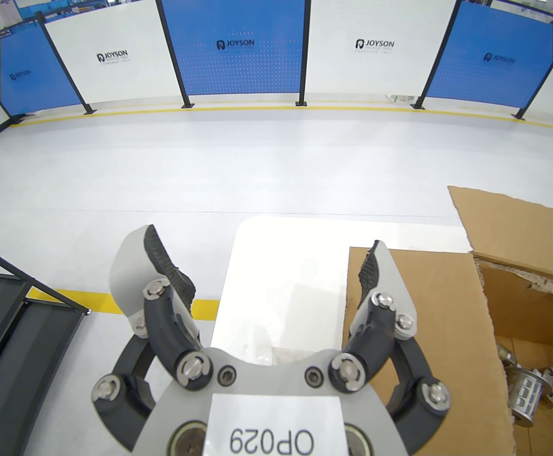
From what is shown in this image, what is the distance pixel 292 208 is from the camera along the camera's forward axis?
4.536ft

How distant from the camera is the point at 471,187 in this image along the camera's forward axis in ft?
4.872

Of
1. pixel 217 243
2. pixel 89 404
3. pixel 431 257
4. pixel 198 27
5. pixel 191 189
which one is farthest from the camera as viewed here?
pixel 198 27

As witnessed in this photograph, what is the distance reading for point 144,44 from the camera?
2129 mm

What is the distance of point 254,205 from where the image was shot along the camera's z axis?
1.413 metres

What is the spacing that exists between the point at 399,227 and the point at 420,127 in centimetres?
238.4

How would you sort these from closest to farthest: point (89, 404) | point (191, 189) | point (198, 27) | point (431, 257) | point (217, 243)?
point (431, 257) < point (89, 404) < point (217, 243) < point (191, 189) < point (198, 27)

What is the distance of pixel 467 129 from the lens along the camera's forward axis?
2084 millimetres

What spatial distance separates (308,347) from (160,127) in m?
2.625

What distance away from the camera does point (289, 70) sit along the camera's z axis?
2258mm

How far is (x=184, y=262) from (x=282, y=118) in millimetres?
1897

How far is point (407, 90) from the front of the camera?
7.582ft

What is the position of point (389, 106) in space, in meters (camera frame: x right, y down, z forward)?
(1.476, -1.533, 2.426)

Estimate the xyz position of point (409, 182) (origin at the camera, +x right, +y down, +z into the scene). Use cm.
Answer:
(107.4, -37.9, 153.1)

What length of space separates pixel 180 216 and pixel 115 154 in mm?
1176

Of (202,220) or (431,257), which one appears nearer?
(431,257)

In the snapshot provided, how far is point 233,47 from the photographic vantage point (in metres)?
2.130

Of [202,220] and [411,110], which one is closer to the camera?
[202,220]

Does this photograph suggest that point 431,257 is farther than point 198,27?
No

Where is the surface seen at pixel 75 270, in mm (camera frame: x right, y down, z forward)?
(-1078, 215, 1100)

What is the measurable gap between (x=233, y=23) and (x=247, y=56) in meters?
0.318

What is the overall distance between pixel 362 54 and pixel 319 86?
1.706 ft

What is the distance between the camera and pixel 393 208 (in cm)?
136.0
